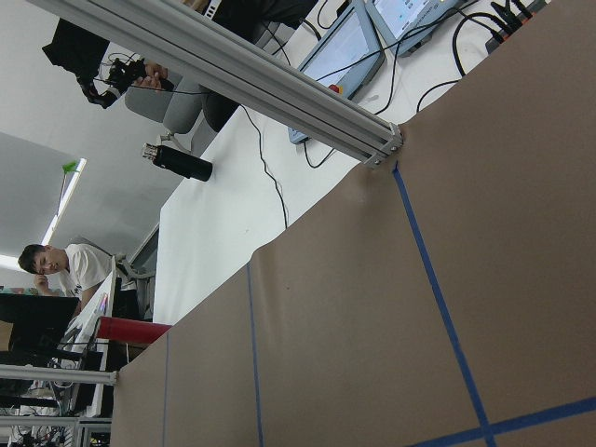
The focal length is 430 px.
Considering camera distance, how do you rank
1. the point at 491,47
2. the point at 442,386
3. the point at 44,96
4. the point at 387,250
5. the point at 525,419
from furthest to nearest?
the point at 44,96 > the point at 491,47 > the point at 387,250 > the point at 442,386 > the point at 525,419

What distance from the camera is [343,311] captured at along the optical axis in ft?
2.065

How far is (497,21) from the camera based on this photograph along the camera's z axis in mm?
605

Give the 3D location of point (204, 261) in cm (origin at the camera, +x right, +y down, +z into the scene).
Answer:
(-29.1, 12.0, 132.1)

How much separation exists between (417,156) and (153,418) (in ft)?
3.013

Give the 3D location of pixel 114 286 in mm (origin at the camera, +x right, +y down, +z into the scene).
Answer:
(-929, 323, 2163)

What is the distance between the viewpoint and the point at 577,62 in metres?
0.446

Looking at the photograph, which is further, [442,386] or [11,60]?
[11,60]

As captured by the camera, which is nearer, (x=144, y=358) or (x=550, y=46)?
(x=550, y=46)

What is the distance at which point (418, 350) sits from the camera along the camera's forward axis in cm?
51.1

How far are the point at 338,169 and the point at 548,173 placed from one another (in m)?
0.498

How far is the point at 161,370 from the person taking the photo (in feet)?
3.630

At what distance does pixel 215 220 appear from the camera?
4.387 feet

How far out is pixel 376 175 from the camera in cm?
64.4

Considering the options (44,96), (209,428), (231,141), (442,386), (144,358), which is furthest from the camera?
(44,96)

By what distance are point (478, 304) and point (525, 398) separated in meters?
0.100

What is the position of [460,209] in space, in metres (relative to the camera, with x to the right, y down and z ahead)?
(0.193, -0.014, 0.515)

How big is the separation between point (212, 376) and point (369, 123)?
61.1 centimetres

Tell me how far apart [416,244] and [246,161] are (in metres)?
0.806

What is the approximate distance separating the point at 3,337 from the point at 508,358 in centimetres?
216.5

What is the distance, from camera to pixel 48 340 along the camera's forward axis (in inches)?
80.23

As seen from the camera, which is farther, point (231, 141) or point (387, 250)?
point (231, 141)

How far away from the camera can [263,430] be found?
70.8cm
